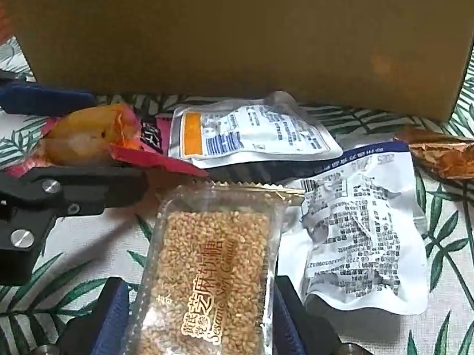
Which direction, left or right as seen by the camera, moves the white-and-orange pouch seen at (251, 132) horizontally farther from the small brown packet seen at (453, 157)?
Answer: left
Of the two sideways gaps around the small brown packet seen at (453, 157), is the gap to the left border the larger one?
Answer: yes
If objects were handed over in order from the top of the image to the bottom, which of the small brown packet seen at (453, 157) or the crumpled white pouch seen at (361, 240) would be handed over first?
Answer: the small brown packet
Would a right-to-left scan of this photo reach the white-and-orange pouch seen at (251, 132) before the crumpled white pouch seen at (361, 240)?
Answer: no
To centre the crumpled white pouch seen at (361, 240) in a zoomed-in view, which direction should the image itself be dragged, left or right?
Answer: left
